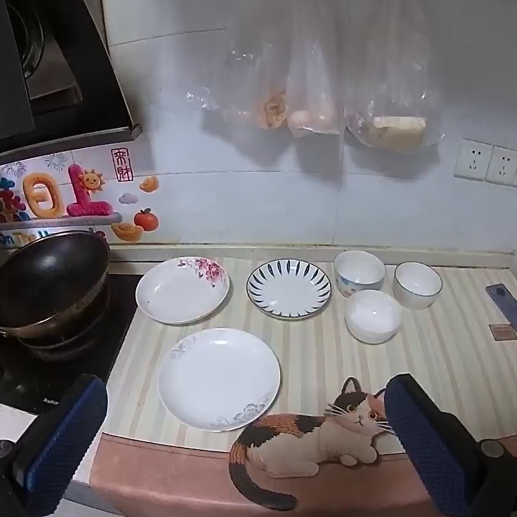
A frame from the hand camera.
<question>Which of the small card near (x=503, y=331) or the black wok could be slid left, as the camera sees it, without getting any closer to the other?</question>
<answer>the black wok</answer>
<question>Does a push to the left in the image carry the black wok away from or toward the small card near (x=503, y=331)?</question>
<answer>away from</answer>
